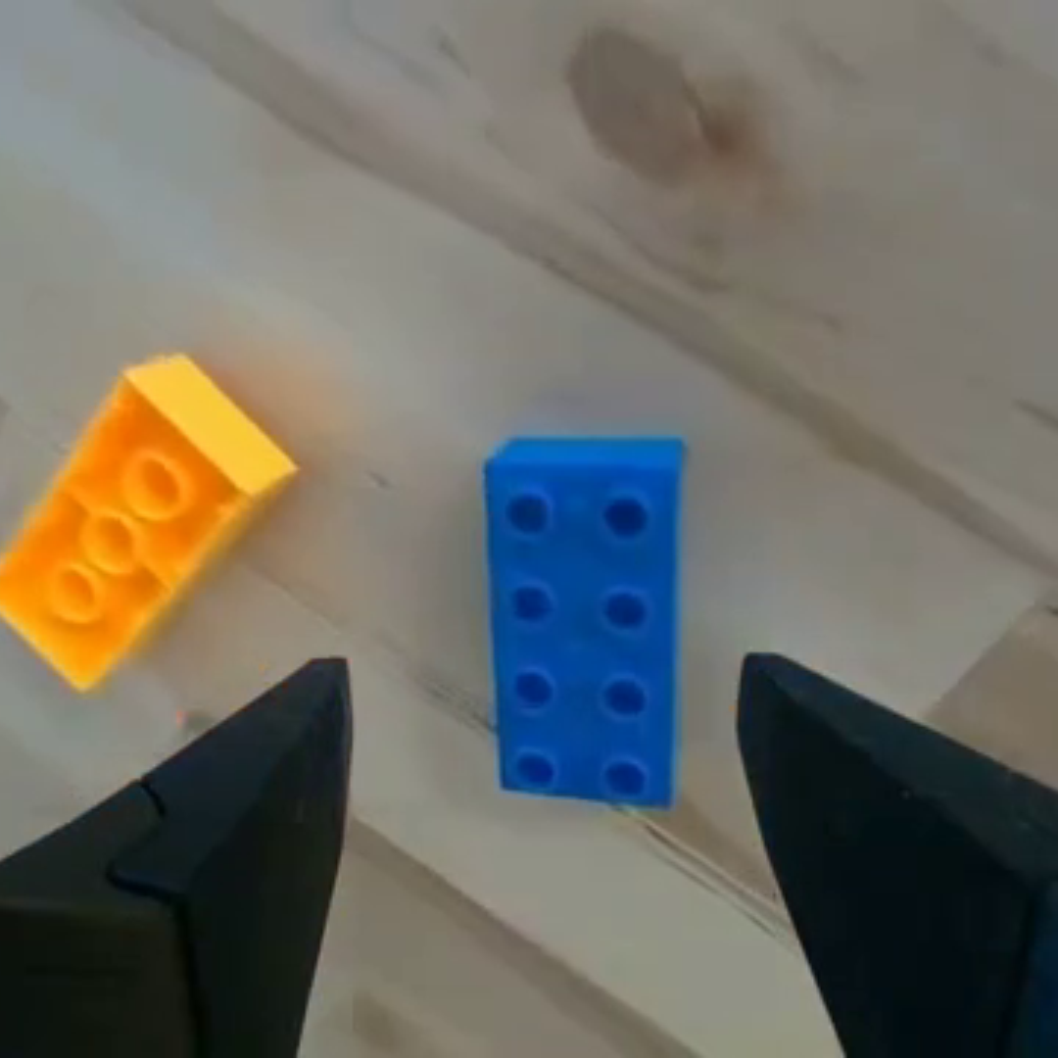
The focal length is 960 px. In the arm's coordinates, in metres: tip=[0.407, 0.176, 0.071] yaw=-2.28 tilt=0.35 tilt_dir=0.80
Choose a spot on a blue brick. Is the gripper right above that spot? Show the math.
Blue brick: pixel (580, 615)
Spot straight below the gripper: (633, 552)
Gap right in the picture ≈ -0.008 m
Gap up in the picture ≈ -0.012 m
Picture right, in the arm's axes = (cos(yaw), sin(yaw)) = (cos(-2.28), sin(-2.28)) = (-0.651, -0.759)
Picture up, in the arm's axes = (-sin(yaw), cos(yaw)) = (0.759, -0.651)
Move = gap right * picture right + gap up * picture up = -0.008 * (-0.651, -0.759) + (-0.012) * (0.759, -0.651) = (-0.004, 0.014) m
Goal = tip + move = (0.407, 0.176) + (-0.004, 0.014) = (0.403, 0.190) m
Distance to move = sqrt((-0.004)^2 + 0.014^2) = 0.015 m
Lined up (within 0.02 m)? 0.015 < 0.02, so yes
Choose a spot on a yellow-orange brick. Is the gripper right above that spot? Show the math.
Yellow-orange brick: pixel (133, 521)
Spot straight below the gripper: (633, 552)
Gap right in the picture ≈ -0.092 m
Gap up in the picture ≈ -0.003 m
Picture right, in the arm's axes = (cos(yaw), sin(yaw)) = (cos(-2.28), sin(-2.28)) = (-0.651, -0.759)
Picture up, in the arm's axes = (-sin(yaw), cos(yaw)) = (0.759, -0.651)
Move = gap right * picture right + gap up * picture up = -0.092 * (-0.651, -0.759) + (-0.003) * (0.759, -0.651) = (0.058, 0.072) m
Goal = tip + move = (0.407, 0.176) + (0.058, 0.072) = (0.465, 0.248) m
Distance to move = sqrt(0.058^2 + 0.072^2) = 0.092 m
Lined up (within 0.02 m)? 0.092 >= 0.02, so no
